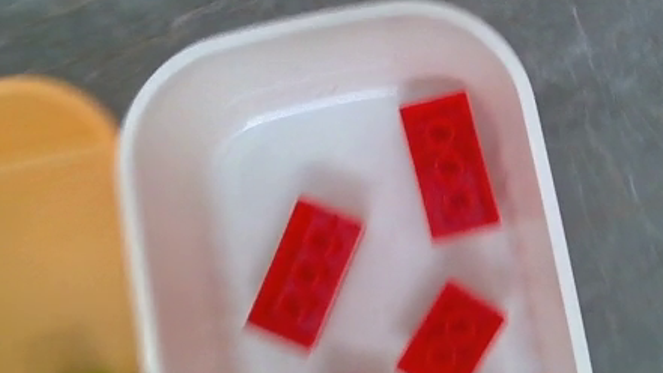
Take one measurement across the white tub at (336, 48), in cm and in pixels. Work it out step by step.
Real size ≈ 16.4 cm
Edges: (144, 367), (572, 281)
Size in the image = √((572 - 144)² + (367 - 281)²) = 437 px
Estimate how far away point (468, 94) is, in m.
0.27
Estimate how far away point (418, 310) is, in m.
0.28
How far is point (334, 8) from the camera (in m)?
0.30
